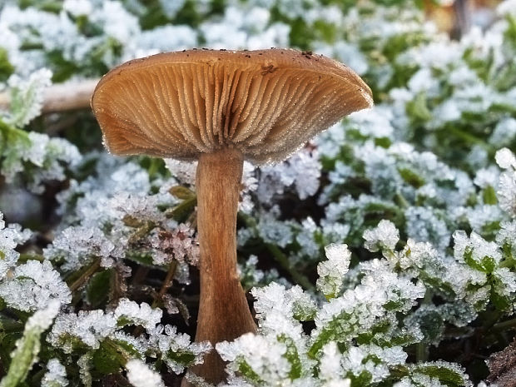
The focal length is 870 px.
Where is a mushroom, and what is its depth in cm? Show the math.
Pixel: (221, 143)
Edges: (196, 373), (236, 51)
Size in pixels = sqrt((236 - 196)^2 + (373 - 51)^2) = 324 px
Real size ≈ 5.1 cm
Depth = focal length * real size / size in pixels = 870 * 5.1 / 324 = 13.7 cm
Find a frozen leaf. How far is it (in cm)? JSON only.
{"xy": [333, 270], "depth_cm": 13.1}
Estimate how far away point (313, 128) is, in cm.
14.2
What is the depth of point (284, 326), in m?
0.12
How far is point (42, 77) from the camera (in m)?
0.18
